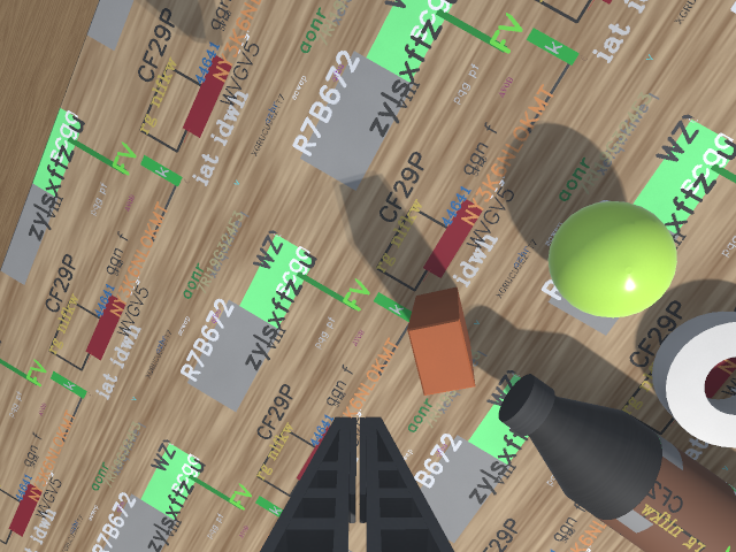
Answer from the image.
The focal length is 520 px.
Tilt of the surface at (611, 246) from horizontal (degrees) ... 25 degrees
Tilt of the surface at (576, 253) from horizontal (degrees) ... 49 degrees
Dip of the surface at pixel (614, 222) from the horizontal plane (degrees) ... 47 degrees
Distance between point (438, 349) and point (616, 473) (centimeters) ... 10.7 centimetres
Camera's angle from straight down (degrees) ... 14 degrees
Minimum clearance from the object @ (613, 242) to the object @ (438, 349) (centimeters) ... 4.7 centimetres
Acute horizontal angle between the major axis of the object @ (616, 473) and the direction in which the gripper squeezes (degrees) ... 34 degrees
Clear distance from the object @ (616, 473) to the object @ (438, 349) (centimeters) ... 3.2 centimetres
